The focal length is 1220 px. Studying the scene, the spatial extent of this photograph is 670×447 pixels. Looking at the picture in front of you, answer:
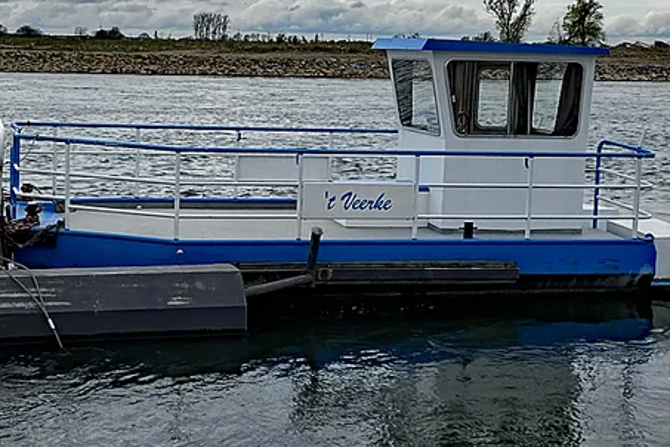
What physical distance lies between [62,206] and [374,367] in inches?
181

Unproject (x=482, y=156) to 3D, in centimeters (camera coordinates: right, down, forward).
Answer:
(153, -70, 1277)

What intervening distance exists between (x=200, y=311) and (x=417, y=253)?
250 centimetres

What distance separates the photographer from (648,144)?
133 feet

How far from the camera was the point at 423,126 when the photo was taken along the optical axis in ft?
45.1

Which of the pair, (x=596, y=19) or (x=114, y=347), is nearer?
(x=114, y=347)

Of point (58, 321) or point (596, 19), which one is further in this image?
point (596, 19)

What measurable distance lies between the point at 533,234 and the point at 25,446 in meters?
6.93

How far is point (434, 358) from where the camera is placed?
11390 millimetres

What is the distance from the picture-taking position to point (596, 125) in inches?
1921

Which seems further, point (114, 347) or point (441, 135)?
point (441, 135)

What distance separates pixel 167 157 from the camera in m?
28.3

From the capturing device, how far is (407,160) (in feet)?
51.9

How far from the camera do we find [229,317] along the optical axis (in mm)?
11515

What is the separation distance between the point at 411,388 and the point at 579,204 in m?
4.17

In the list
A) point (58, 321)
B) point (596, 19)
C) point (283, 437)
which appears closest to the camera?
point (283, 437)

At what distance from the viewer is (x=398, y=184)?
13.0 metres

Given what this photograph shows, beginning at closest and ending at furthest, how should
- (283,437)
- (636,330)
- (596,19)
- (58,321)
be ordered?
(283,437) → (58,321) → (636,330) → (596,19)

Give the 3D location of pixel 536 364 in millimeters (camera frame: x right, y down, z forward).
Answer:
(1852, 1305, 11488)

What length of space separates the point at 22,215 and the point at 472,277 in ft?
15.5

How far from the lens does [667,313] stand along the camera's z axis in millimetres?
13518

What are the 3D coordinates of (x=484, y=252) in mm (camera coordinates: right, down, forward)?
(1543, 298, 12816)

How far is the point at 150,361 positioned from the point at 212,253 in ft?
5.61
